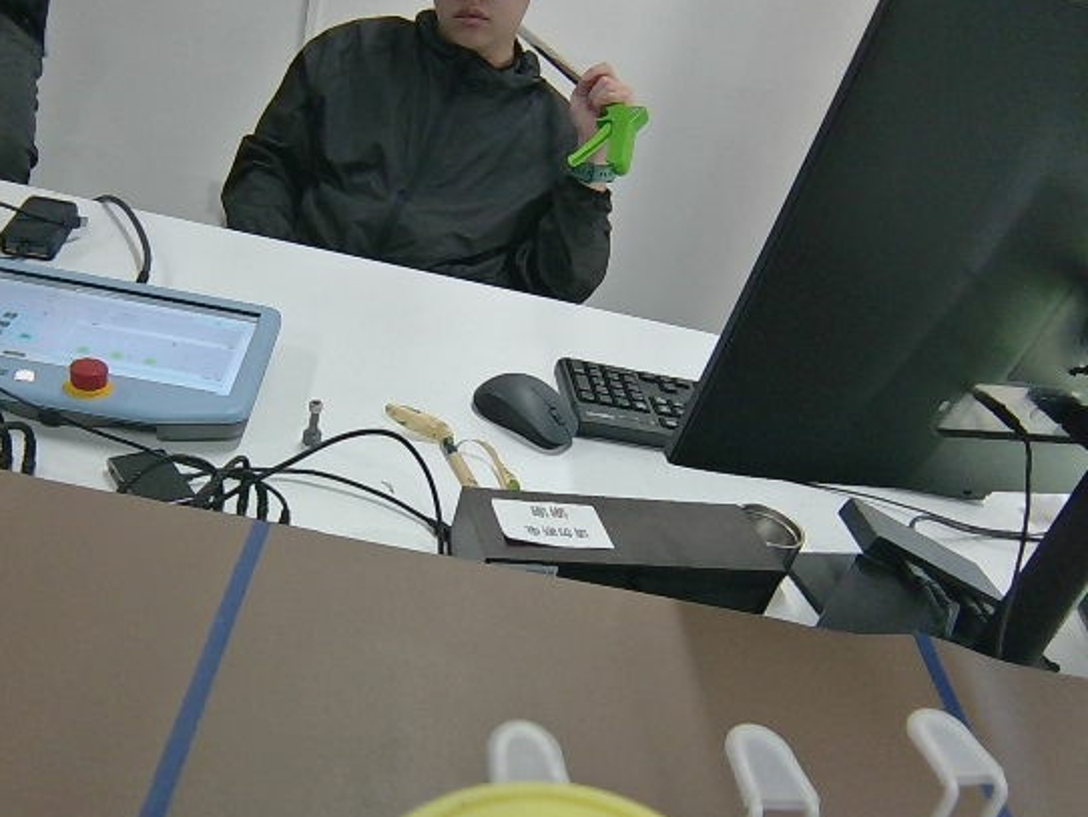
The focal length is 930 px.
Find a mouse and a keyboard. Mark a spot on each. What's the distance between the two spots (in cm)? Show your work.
Mouse: pixel (518, 402), depth ≈ 87.6 cm
Keyboard: pixel (631, 406), depth ≈ 93.7 cm
Offset in the image plane ≈ 11.8 cm
Depth offset = 93.7 − 87.6 = 6.1 cm
Straight-line distance = √(offset in the image plane² + depth offset²) = √(11.8² + 6.1²) = 13.3 cm
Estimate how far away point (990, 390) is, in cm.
62.0
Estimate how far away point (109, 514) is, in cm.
50.7
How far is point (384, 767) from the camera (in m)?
0.407
